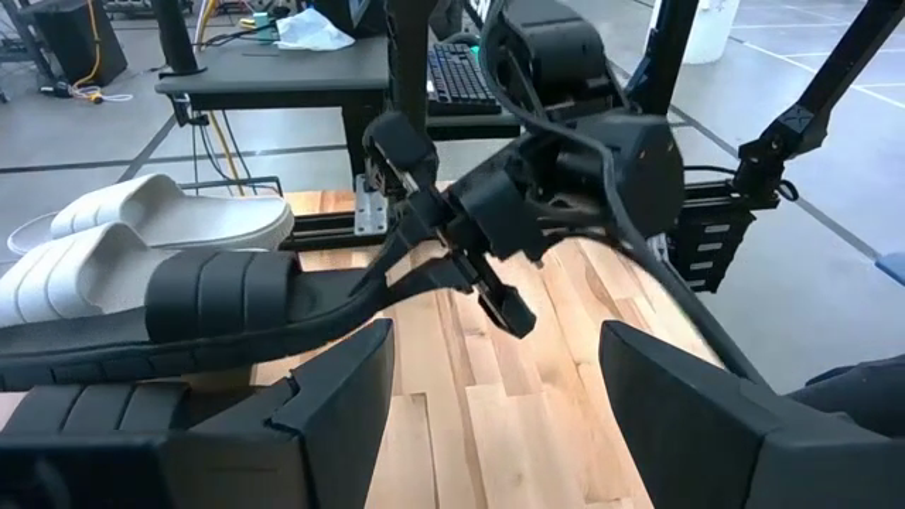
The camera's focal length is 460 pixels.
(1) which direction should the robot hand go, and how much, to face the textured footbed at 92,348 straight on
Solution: 25.2 cm to the left, then 10.3 cm down
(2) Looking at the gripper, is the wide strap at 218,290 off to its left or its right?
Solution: left
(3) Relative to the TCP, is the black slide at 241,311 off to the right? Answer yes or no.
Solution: no
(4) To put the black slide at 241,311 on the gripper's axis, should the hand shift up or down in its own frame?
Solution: down
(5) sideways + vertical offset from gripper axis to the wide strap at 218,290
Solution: 16.8 cm to the left, then 6.7 cm down
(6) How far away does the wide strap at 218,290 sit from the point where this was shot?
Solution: roughly 30.1 cm
